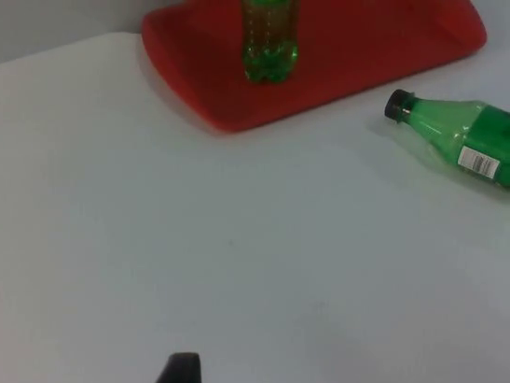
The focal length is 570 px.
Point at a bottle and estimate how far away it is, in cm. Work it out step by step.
Position in the image: (467, 131)
Edges: (443, 158), (466, 101)
Size in the image = sqrt((466 - 443)^2 + (158 - 101)^2) = 61 px
Real size ≈ 5.4 cm
Distance from the camera = focal length * real size / size in the image = 570 * 5.4 / 61 = 50.5 cm
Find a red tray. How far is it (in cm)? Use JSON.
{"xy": [359, 44], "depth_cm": 68.8}
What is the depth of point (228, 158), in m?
0.580
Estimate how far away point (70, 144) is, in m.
0.607
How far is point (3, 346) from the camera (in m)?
0.455
